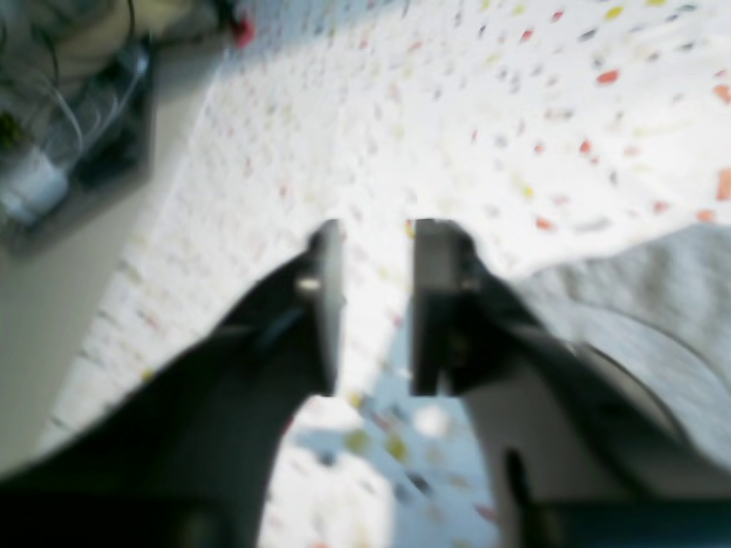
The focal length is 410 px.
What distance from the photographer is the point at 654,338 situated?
18.3cm

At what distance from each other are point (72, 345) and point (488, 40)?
48.2 centimetres

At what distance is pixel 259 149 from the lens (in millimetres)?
431

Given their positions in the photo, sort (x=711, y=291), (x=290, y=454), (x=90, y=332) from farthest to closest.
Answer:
1. (x=90, y=332)
2. (x=290, y=454)
3. (x=711, y=291)

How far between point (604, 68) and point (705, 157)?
0.309ft

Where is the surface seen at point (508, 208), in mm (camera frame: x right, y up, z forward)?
(90, 41, 255)

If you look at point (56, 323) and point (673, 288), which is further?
point (56, 323)

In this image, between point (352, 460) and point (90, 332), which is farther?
point (90, 332)

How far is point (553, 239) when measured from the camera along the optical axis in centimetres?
23.1

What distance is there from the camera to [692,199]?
0.663ft

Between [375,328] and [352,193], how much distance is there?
0.12m

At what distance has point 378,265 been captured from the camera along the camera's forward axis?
0.939 ft

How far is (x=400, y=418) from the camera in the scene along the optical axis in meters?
0.23

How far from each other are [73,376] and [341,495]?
0.32 meters

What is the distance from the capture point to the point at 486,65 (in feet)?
1.05

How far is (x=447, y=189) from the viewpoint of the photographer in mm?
285

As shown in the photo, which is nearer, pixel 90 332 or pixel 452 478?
pixel 452 478

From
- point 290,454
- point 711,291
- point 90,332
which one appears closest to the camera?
point 711,291

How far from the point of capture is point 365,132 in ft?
1.17

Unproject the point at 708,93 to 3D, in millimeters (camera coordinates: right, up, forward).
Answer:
(193, 101, 220)

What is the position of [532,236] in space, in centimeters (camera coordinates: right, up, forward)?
(9.9, 2.2, 23.9)

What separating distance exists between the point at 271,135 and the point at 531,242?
0.30 m

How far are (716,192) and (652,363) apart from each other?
0.10m
